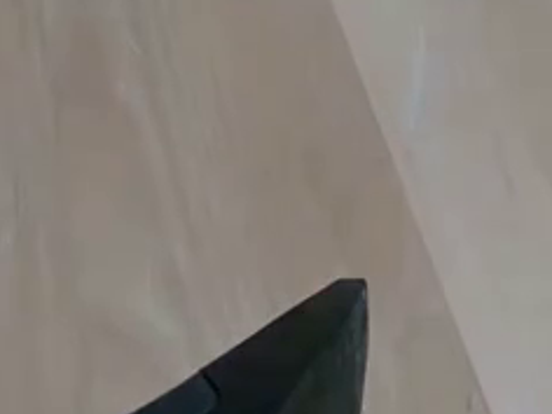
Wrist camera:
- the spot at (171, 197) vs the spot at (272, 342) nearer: the spot at (272, 342)
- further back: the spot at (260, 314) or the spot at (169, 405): the spot at (260, 314)
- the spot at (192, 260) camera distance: 21.7 cm
